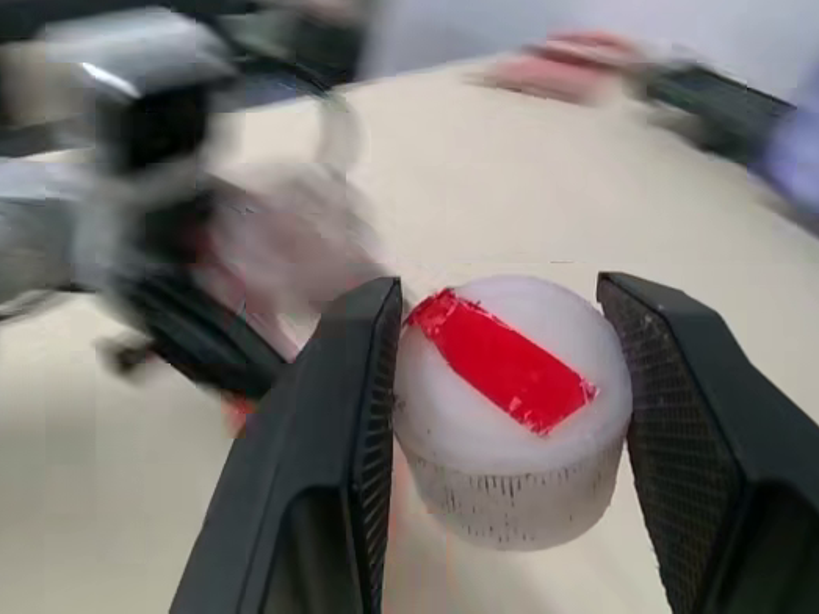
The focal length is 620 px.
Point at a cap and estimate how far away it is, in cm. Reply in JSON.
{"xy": [509, 411], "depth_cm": 7.9}
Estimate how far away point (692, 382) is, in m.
0.068
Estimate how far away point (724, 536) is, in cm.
6.1
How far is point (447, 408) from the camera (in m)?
0.082
